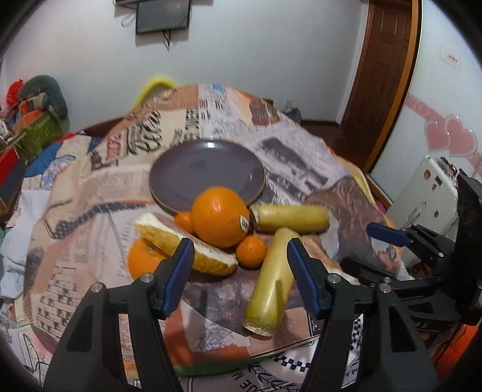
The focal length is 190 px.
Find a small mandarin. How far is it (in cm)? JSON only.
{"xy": [184, 222], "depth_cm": 21.1}
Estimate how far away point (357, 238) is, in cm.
25.9
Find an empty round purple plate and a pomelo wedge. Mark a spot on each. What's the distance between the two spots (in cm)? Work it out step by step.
Empty round purple plate: pixel (208, 172), depth ≈ 31.9 cm
Pomelo wedge: pixel (210, 259), depth ≈ 16.3 cm
Gap in the image plane ≈ 10.3 cm
Depth gap = 31.9 - 16.3 = 15.6 cm
Straight-line distance = √(gap in the image plane² + depth gap²) = √(10.3² + 15.6²) = 18.7 cm
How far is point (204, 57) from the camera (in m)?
1.16
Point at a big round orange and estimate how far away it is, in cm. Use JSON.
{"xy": [220, 220], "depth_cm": 17.9}
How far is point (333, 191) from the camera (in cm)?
34.4
